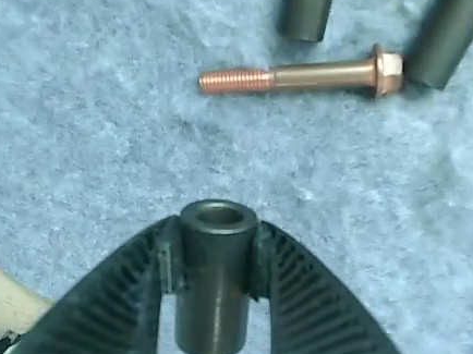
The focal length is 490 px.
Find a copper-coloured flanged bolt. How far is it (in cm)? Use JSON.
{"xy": [300, 76], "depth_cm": 18.3}
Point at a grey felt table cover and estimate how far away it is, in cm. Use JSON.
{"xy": [23, 44], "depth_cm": 19.5}
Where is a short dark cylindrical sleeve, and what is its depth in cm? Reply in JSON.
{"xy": [214, 305], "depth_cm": 11.7}
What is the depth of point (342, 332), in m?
0.089
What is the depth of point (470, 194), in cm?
19.9
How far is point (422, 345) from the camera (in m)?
0.219
